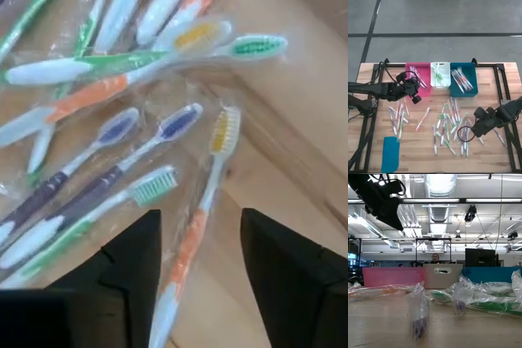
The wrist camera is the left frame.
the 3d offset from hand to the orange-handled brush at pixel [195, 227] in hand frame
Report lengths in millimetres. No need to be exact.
1mm to the left; 47mm down; 81mm forward.
